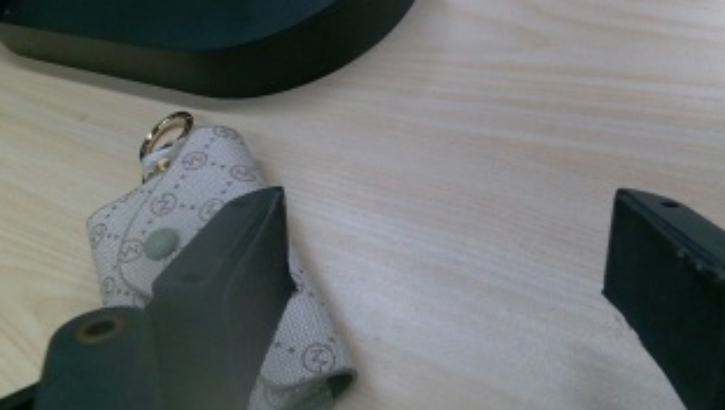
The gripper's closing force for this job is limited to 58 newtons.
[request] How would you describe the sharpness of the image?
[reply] The image is somewhat soft and lacks fine detail.
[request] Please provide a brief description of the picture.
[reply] A patterned pouch with a metal ring lies on a light wood-grain surface, with a dark object with a curved edge behind it and two dark gripper fingers in the foreground.
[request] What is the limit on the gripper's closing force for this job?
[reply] 58 newtons
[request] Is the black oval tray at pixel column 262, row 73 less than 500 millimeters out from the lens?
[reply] yes
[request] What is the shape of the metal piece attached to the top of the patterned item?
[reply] It is shaped like a ring.
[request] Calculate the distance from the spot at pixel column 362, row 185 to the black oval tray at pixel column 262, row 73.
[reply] about 70 millimeters
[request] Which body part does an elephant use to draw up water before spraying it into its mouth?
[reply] An elephant uses its trunk to draw up water.
